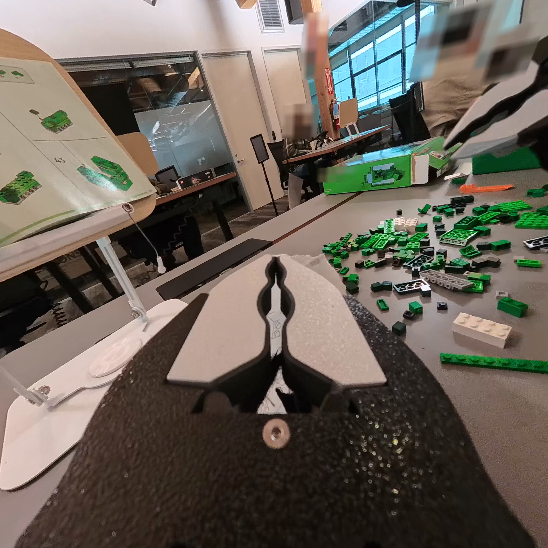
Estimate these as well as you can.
what depth is the green box at (379, 175) at
(Unit: inches) Use a full sentence.
Answer:
Measured from the camera, the green box at (379, 175) is 24.2 in away.
Distance from camera to the long green plate at (493, 362): does it exceed 10 in?
Answer:
no
Seen from the camera, which is farther off, the open instruction booklet at (59, 148) or the white brick at (481, 330)? Use a full sentence.
Answer:
Comparing the white brick at (481, 330) and the open instruction booklet at (59, 148), the more distant object is the open instruction booklet.
In this picture, how far from the camera is the grey table at (502, 434), in inches? Use a full sentence.
Answer:
The distance from the camera to the grey table at (502, 434) is 5.2 in.
Quick one: depth of the white stand at (89, 379), in inches? Use a full sentence.
Answer:
The z-distance from the camera to the white stand at (89, 379) is 10.6 in.
what's the real distance the long green plate at (493, 362) to the white stand at (89, 379)
(Unit: inches) Use a full sentence.
Answer:
The 3D distance between the long green plate at (493, 362) and the white stand at (89, 379) comes to 15.4 in.
Find the depth of the spot at pixel (175, 162). (Unit: inches) Use a full sentence.
Answer:
The camera is separated from the spot at pixel (175, 162) by 138.9 in.
